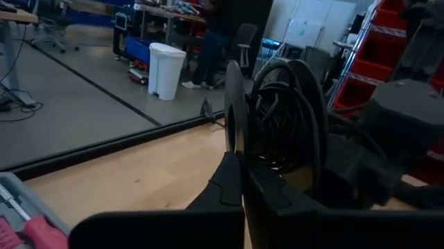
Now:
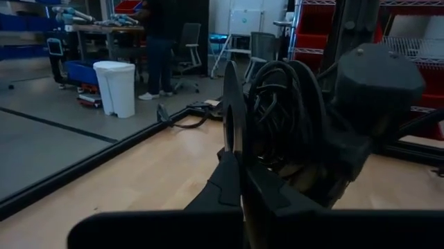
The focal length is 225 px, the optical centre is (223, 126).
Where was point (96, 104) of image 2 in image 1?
[142, 80]
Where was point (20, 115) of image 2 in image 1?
[78, 75]
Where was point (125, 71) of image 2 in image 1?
[176, 57]
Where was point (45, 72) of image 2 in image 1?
[107, 42]
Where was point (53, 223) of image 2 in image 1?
[101, 183]
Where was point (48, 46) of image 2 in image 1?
[115, 19]
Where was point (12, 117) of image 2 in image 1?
[72, 75]
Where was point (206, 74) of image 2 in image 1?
[250, 76]
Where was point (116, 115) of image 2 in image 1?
[157, 95]
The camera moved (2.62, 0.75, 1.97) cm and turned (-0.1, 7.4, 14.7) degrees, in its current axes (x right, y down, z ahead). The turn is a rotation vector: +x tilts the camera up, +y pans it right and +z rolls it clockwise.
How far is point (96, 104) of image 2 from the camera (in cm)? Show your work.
Same point in image 1: (142, 80)
Lens distortion: small
Corrected for the turn = (142, 80) rotated by (0.1, -7.4, -14.7) degrees = (98, 104)
Disparity in x = 98 − 96 = 2 px, too small to triangulate
Depth ≈ 296.4 cm
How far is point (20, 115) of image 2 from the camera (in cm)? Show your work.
Same point in image 1: (78, 75)
Lens distortion: small
Corrected for the turn = (78, 75) rotated by (0.1, -7.4, -14.7) degrees = (24, 116)
Disparity in x = 24 − 20 = 4 px, too small to triangulate
Depth ≈ 261.3 cm
